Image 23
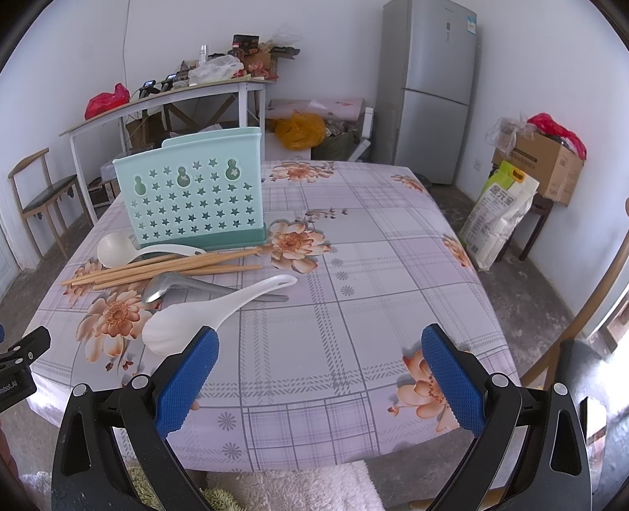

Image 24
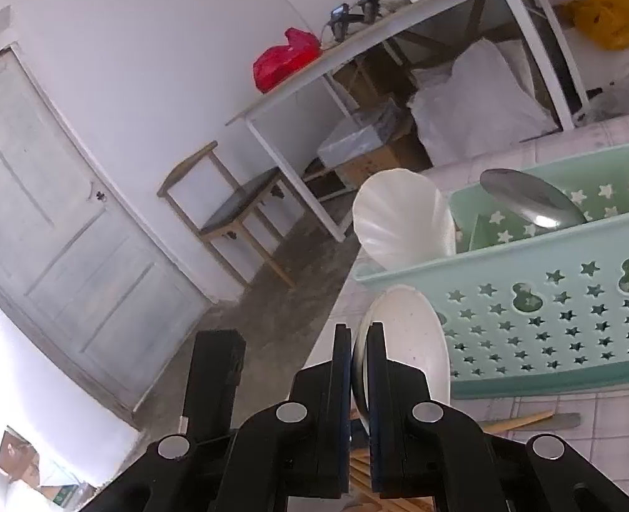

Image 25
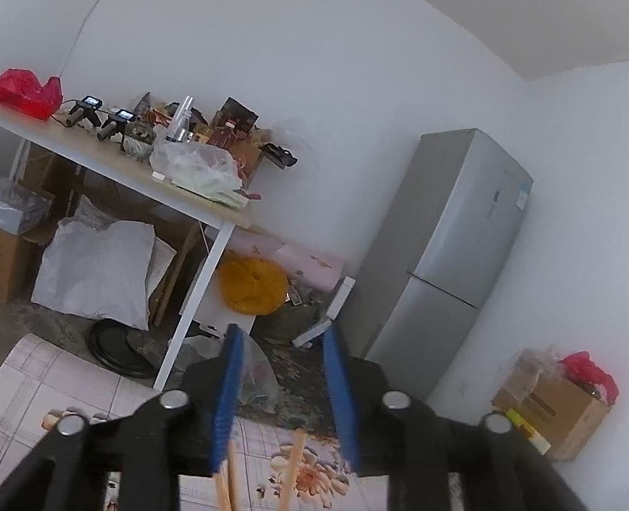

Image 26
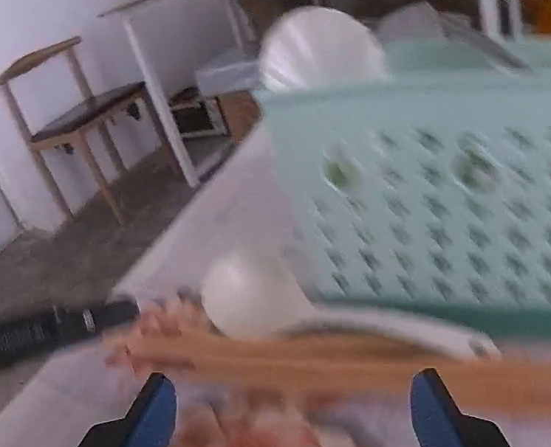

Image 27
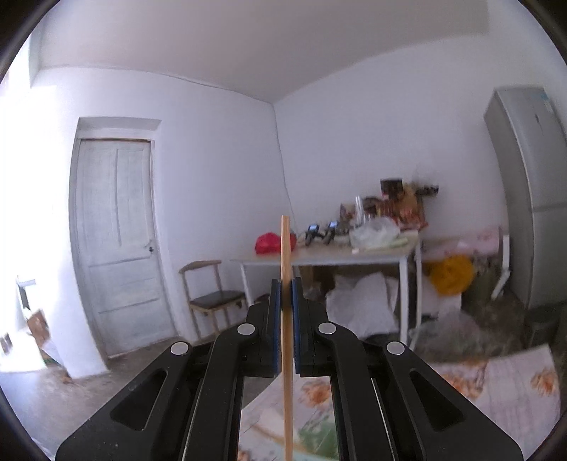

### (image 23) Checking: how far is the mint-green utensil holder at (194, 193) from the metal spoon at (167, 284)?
108 mm

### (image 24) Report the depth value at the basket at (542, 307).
174 mm

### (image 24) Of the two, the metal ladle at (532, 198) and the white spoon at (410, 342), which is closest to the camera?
the white spoon

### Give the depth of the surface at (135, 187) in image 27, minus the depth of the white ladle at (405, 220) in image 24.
1415 mm

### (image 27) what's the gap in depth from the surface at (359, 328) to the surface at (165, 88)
378 mm

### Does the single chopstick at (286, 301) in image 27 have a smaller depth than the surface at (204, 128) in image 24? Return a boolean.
true

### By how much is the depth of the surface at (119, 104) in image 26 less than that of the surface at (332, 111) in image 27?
691 mm

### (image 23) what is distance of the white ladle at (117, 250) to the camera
270 mm

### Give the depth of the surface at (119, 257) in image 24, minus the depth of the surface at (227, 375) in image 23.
1616 mm

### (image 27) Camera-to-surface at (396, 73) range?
1624 mm

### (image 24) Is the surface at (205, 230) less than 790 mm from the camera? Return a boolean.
false

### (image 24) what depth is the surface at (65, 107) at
1530 mm

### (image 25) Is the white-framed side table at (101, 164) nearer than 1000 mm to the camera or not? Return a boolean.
true

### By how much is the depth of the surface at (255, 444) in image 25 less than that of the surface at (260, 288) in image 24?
1441 mm

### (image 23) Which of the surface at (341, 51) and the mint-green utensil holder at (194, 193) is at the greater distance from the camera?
the surface at (341, 51)

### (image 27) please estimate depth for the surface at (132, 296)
1514 mm

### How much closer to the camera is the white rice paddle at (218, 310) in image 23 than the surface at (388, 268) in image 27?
1440 mm

